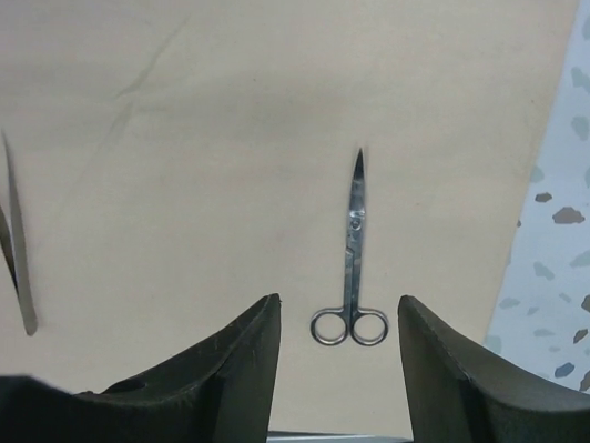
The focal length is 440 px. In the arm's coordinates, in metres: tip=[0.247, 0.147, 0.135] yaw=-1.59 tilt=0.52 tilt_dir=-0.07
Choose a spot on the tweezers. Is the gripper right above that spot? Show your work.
Tweezers: pixel (12, 237)
Going straight down, the gripper lands at: (335, 212)
Gap right in the image ≈ -0.198 m
Gap up in the image ≈ -0.013 m
Image right, in the arm's axes = (cos(yaw), sin(yaw)) = (cos(-1.59), sin(-1.59)) = (-0.019, -1.000)
Image up, in the arm's axes = (-sin(yaw), cos(yaw)) = (1.000, -0.019)
Move = gap right × image right + gap up × image up = -0.198 × (-0.019, -1.000) + (-0.013) × (1.000, -0.019) = (-0.009, 0.198) m
New position = tip + move = (0.247, 0.147) + (-0.009, 0.198) = (0.238, 0.345) m
Length of the move = √((-0.009)² + 0.198²) = 0.198 m
Lined up (within 0.02 m)? 0.198 ≥ 0.02, so no
